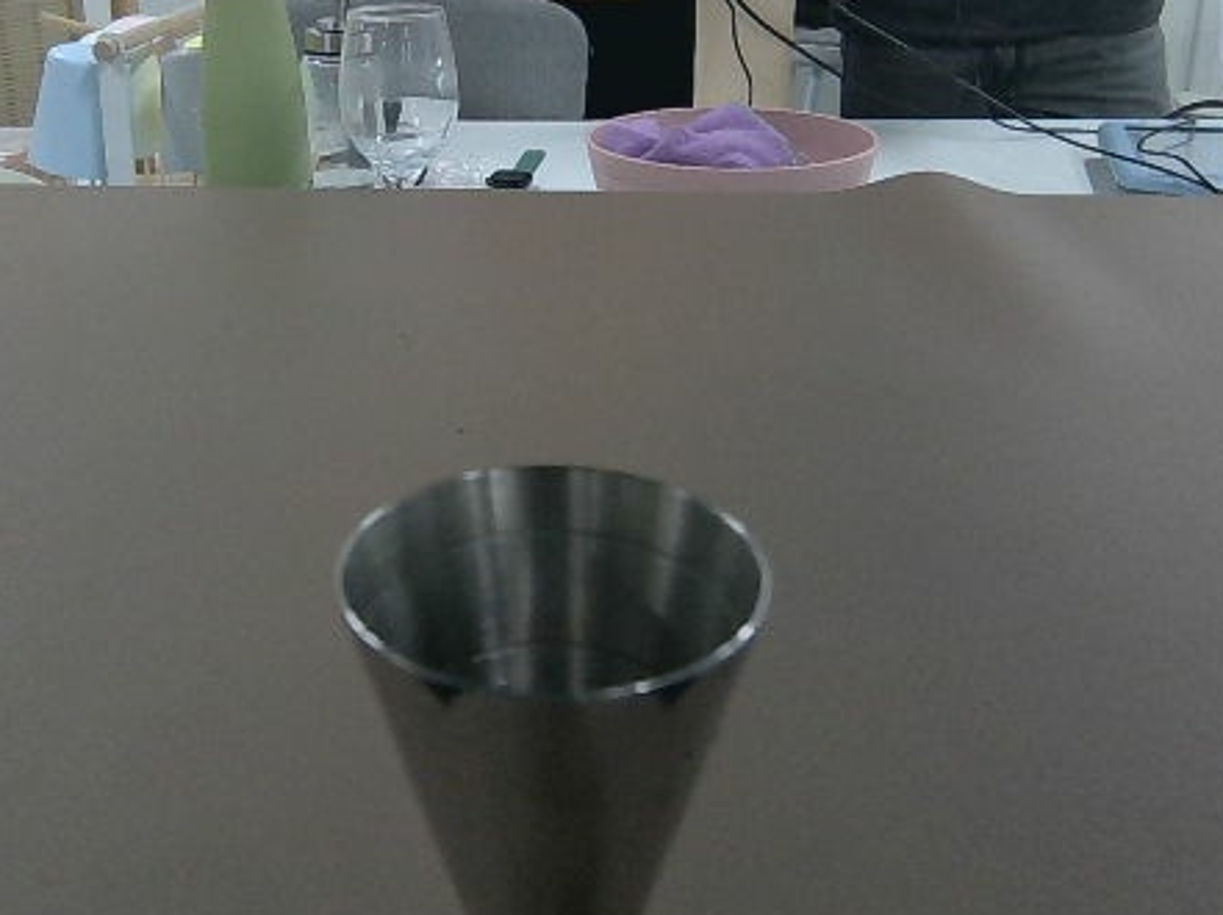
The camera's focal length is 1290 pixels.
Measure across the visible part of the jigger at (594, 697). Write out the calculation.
Physical size ≈ 3.6 cm
Edge pixels: (378, 697), (725, 697)
Apparent size = 725 - 378 = 347 px
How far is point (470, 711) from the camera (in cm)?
12.7
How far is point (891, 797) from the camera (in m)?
0.269
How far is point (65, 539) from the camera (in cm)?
38.0
